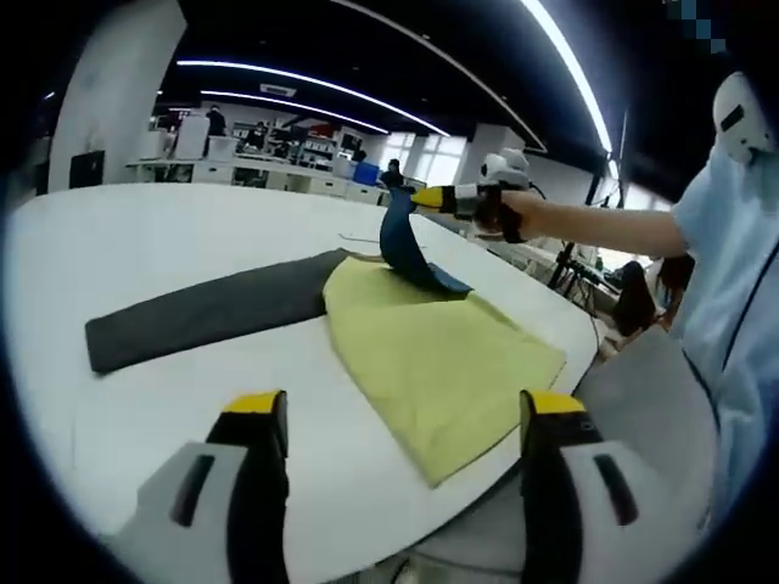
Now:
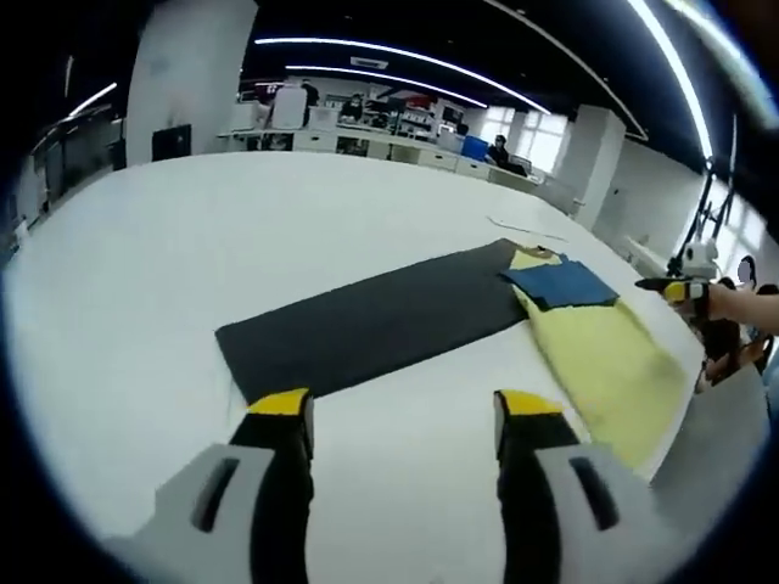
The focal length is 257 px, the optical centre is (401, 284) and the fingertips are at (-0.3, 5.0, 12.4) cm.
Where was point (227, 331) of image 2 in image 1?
[94, 323]
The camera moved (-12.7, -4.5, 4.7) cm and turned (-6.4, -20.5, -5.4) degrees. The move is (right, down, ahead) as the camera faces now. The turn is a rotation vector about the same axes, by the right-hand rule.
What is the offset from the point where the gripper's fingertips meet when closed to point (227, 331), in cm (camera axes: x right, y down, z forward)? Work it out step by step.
Match in image 1: (94, 323)
Lens distortion: large, but it has little effect on this depth
Corrected for the turn = (94, 323) rotated by (6.4, 20.5, 5.4) degrees = (255, 270)
Disparity in y = 270 - 331 = -61 px
Pixels from centre = 270 - 284 = -14 px
Depth = (focal length * move down - pixels from centre * move ahead) / disparity = (257 * (-4.5) - (-14) * 4.7) / (-61) = (-1156.5 - (-65.8)) / (-61) = -1090.7 / (-61) = 17.9 cm
Right of the camera ≈ -14.8 cm
Down from the camera ≈ 4.0 cm
Offset = (right, down, depth) - fingertips = (-14.8, 4.0, 17.9) - (-0.3, 5.0, 12.4) = (-14.5, -1.0, 5.5) cm
Between the fingers? no
